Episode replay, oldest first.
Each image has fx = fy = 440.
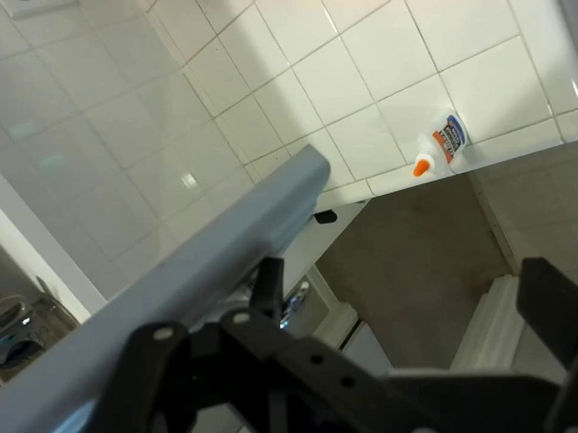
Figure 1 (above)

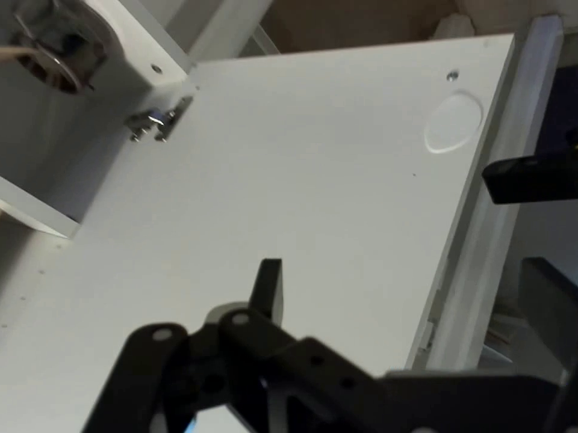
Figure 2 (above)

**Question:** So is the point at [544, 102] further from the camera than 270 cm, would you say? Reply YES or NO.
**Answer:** NO.

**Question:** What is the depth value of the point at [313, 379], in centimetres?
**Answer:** About 8.6 cm.

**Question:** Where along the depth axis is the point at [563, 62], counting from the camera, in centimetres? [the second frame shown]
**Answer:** About 188.5 cm.

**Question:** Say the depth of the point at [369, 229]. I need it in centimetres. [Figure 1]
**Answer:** About 225.0 cm.

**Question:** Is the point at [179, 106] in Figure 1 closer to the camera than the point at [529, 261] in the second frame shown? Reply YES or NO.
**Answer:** NO.

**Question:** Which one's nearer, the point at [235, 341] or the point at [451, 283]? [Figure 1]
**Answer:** The point at [235, 341].

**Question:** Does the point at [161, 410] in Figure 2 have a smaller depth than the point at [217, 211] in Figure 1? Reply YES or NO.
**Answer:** YES.

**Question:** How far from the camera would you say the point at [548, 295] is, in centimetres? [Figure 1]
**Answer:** About 13.4 cm.

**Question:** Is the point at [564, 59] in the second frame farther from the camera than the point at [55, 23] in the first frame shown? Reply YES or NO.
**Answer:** YES.

